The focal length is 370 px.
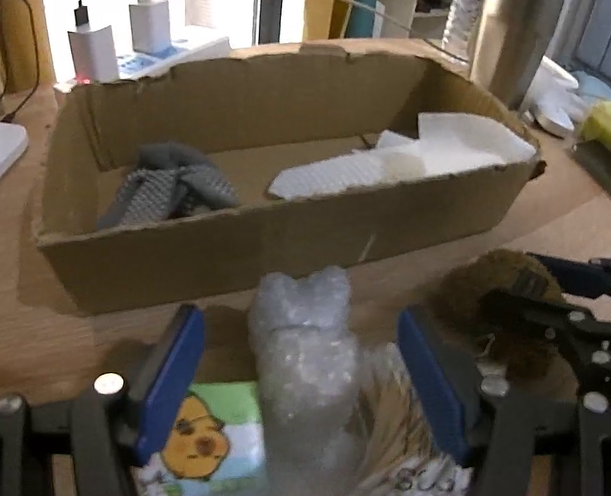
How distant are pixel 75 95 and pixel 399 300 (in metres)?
0.219

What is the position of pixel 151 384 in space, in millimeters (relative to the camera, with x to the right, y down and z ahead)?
(-36, 33, 77)

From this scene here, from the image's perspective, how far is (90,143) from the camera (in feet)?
0.654

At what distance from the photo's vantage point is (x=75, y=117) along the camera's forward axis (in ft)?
0.571

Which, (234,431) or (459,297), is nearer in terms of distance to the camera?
(234,431)

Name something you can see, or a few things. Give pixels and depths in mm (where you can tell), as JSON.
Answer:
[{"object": "cartoon-print packet", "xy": [204, 443], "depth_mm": 106}, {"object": "clear bubble wrap wad", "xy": [304, 354]}]

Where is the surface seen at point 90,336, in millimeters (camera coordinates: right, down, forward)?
(-105, 46, 155)

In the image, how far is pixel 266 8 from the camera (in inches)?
40.64

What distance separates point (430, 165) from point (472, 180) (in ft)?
0.104

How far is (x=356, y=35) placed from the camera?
985mm

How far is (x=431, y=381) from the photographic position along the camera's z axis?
0.087 meters

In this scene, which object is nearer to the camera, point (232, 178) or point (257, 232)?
point (257, 232)

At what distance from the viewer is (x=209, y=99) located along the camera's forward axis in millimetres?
213

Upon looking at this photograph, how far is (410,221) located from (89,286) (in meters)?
0.151

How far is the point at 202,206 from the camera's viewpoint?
178mm

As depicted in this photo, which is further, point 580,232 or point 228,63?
point 580,232

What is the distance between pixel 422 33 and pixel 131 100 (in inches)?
51.39

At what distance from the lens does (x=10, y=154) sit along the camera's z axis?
0.705 feet
